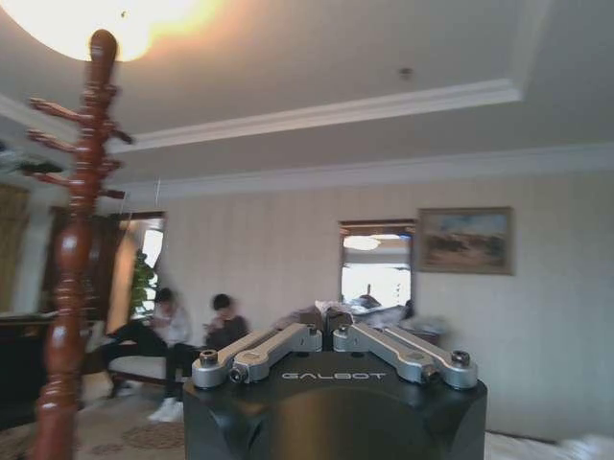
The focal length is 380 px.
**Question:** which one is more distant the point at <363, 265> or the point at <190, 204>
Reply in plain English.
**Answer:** the point at <190, 204>

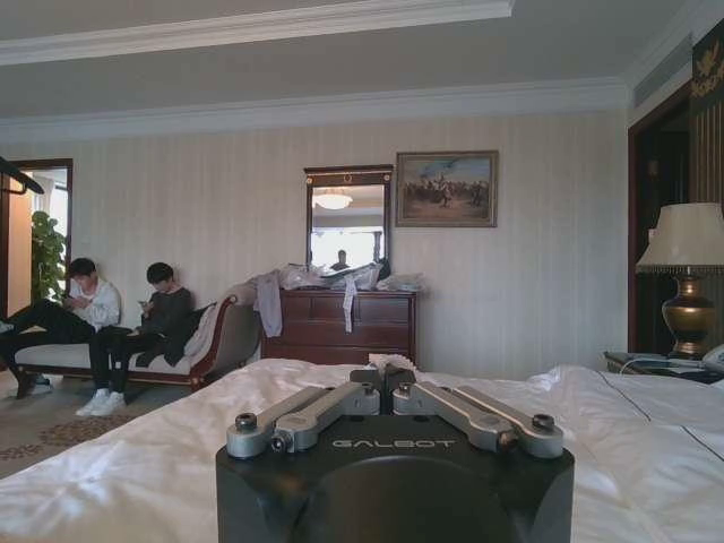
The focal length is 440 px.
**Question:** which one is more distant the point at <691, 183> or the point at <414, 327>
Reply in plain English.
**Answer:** the point at <414, 327>

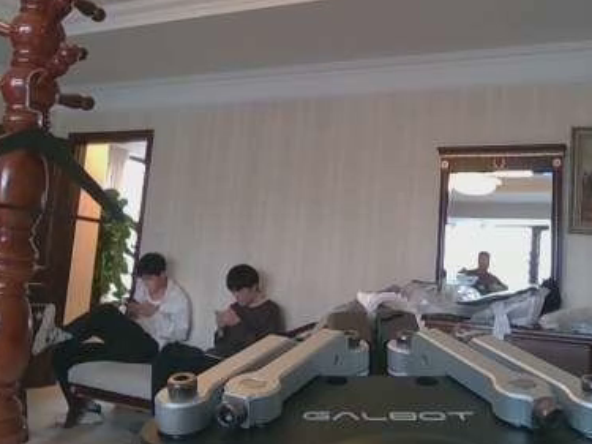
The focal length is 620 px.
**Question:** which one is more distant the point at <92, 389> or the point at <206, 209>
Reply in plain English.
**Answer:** the point at <206, 209>

